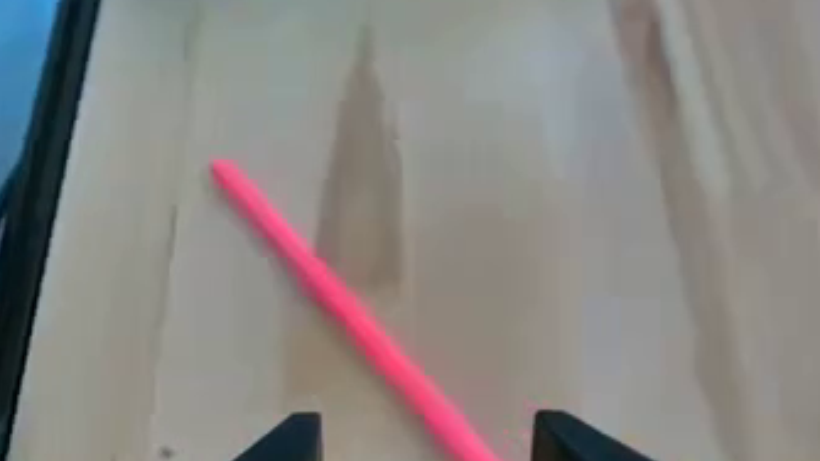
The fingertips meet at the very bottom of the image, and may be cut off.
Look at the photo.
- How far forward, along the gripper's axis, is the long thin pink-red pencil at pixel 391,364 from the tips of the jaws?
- 12 centimetres from the fingertips.
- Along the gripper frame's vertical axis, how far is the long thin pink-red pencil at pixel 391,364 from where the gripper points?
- You'd move 4 centimetres down.
